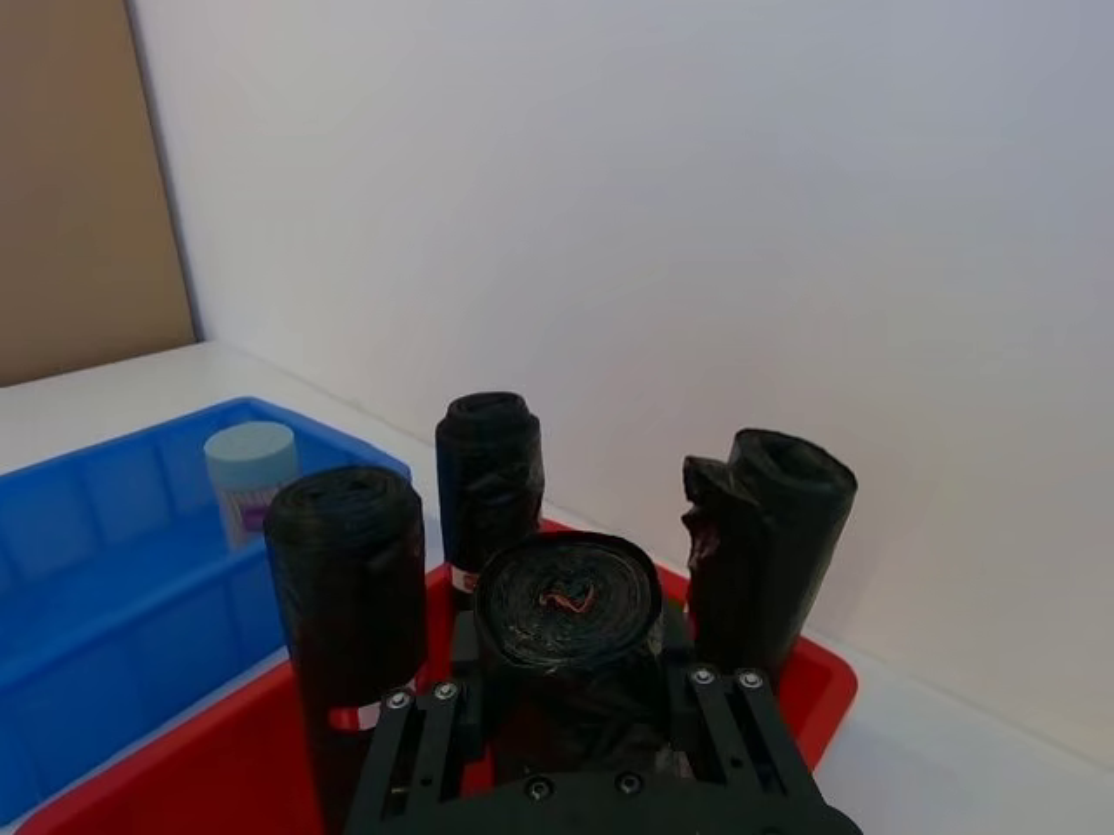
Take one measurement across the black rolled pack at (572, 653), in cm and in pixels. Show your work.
True span ≈ 3.6 cm
Edges: (483, 661), (658, 646)
Apparent span = √((658 - 483)² + (661 - 646)²) = 176 px
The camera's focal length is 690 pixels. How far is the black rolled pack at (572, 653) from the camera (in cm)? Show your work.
Depth = focal length · true span / apparent span = 690 · 3.6 / 176 = 14.1 cm
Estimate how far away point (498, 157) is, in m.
0.44
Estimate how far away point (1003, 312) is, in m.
0.28
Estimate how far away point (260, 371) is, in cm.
72.3
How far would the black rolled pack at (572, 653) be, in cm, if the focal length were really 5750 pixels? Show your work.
Depth = focal length · true span / apparent span = 5750 · 3.6 / 176 = 117.6 cm
